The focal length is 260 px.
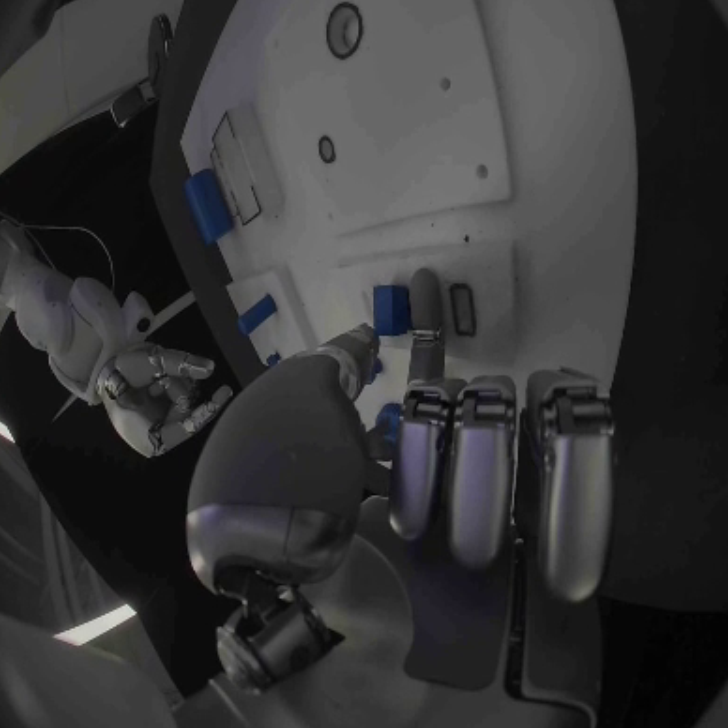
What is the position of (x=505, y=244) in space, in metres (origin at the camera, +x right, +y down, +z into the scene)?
(0.059, -0.040, 0.093)

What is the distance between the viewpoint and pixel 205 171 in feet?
0.672

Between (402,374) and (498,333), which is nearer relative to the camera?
(498,333)

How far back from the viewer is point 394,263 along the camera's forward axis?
13.4cm

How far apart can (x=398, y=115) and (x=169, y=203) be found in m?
0.550

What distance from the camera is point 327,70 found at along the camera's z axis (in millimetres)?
94

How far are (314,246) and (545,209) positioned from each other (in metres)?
0.151

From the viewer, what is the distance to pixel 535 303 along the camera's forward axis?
10.0 centimetres

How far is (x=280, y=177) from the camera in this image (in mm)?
165

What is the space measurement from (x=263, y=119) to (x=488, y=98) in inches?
6.11

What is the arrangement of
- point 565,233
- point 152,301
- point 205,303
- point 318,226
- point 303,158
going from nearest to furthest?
point 565,233
point 303,158
point 318,226
point 205,303
point 152,301

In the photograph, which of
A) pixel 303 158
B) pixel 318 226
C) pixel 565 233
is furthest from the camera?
pixel 318 226

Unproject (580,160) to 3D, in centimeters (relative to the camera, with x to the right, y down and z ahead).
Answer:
(7.8, -5.9, 6.0)

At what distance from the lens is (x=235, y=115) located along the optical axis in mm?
136

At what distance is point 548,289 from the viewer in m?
0.093

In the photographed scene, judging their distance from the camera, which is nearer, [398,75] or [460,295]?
[398,75]

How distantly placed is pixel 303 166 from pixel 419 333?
11.6 cm

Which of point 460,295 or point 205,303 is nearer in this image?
point 460,295

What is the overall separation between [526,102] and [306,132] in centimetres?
11.4

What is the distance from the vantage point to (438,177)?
94mm

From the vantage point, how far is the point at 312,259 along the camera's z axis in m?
0.190

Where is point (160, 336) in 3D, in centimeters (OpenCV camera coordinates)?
(-102.0, -10.0, 105.3)

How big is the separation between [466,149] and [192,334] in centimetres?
144.5
